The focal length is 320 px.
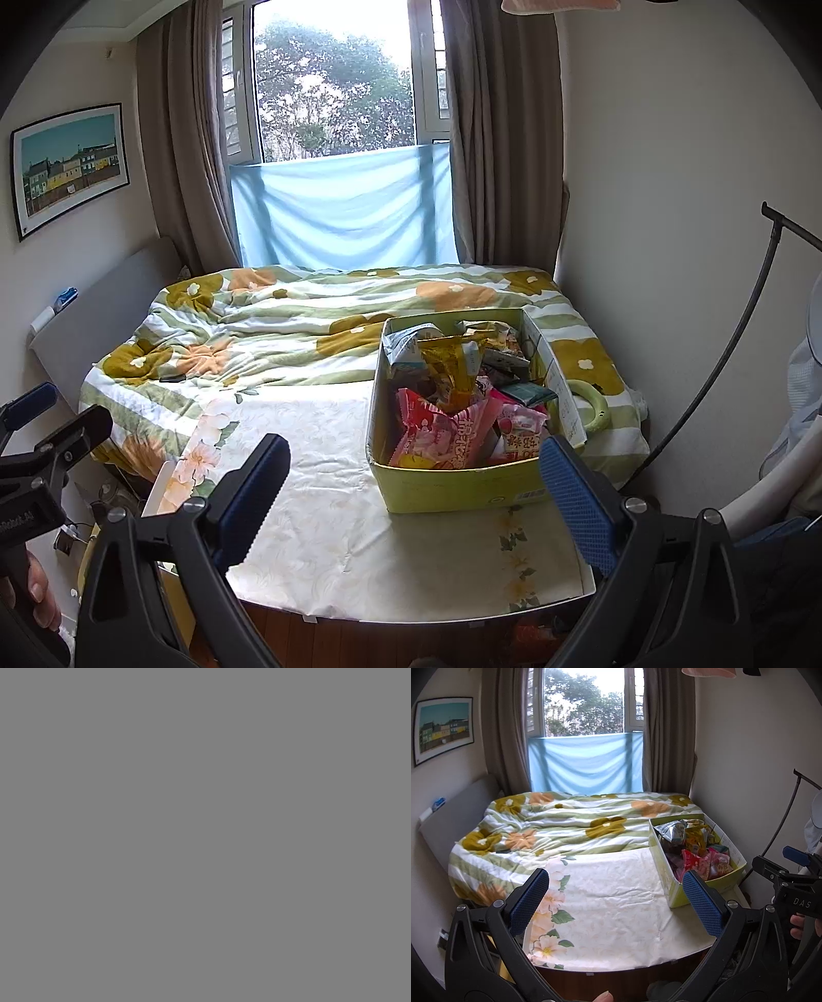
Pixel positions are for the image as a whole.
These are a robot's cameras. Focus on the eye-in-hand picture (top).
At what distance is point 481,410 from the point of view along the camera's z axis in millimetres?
356

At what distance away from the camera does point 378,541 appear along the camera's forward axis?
1.166 feet

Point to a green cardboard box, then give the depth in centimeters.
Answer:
[462, 489], 32.7 centimeters

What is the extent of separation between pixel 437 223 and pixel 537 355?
52.59 inches

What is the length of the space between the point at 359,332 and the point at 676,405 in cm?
103.4

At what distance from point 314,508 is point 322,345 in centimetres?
68.9

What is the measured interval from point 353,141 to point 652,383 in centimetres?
170.5

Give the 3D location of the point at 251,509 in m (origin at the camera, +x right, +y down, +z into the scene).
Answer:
(-0.050, 0.050, 0.080)

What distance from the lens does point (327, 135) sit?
1323 millimetres

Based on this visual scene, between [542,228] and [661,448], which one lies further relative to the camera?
[542,228]

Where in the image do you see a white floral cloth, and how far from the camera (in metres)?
[335, 463], 0.460 metres

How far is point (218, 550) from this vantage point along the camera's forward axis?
0.194 ft

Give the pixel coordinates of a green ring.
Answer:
(591,406)

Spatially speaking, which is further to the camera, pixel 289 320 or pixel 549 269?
pixel 549 269

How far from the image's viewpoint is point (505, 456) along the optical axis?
1.175 feet

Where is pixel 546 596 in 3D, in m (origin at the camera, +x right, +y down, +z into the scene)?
(0.160, 0.290, 0.260)

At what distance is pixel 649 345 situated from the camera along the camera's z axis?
0.79m

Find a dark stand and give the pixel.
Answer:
[727,355]

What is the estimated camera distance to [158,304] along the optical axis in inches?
41.34

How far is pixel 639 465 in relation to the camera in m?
0.61

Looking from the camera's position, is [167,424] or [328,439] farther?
[167,424]
